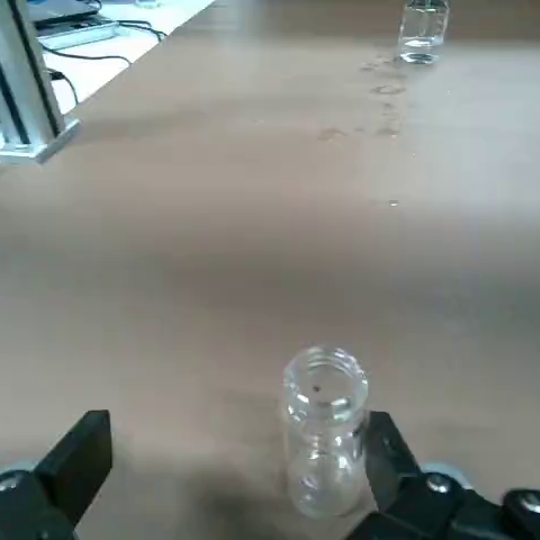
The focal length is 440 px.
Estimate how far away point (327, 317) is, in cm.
24.0
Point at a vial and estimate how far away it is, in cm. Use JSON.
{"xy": [326, 433], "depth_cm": 14.8}
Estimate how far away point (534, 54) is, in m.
0.598
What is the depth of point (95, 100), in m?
0.501
